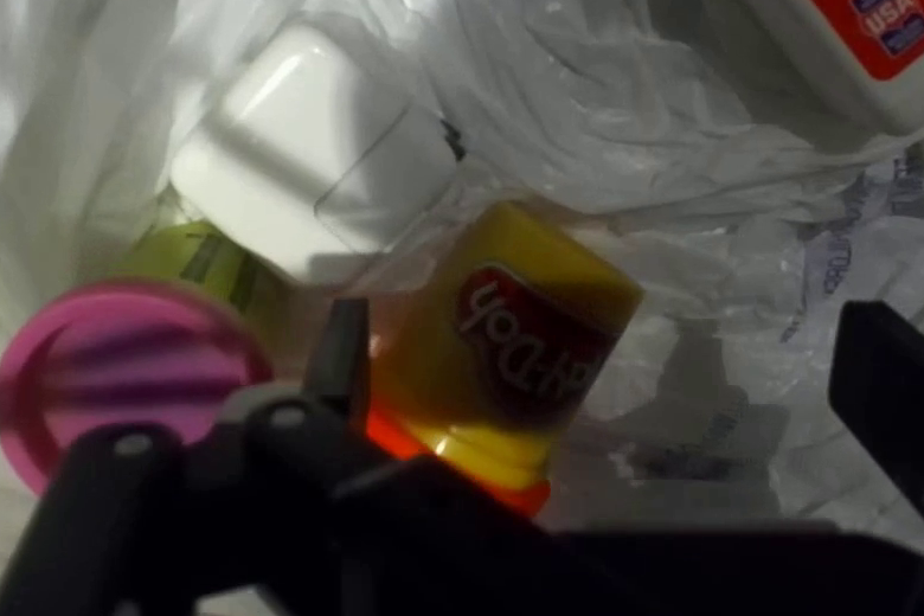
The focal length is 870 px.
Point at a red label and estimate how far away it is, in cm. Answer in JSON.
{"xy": [539, 348], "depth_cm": 16.6}
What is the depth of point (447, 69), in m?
0.19
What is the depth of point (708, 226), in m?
0.20
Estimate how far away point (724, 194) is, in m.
0.19
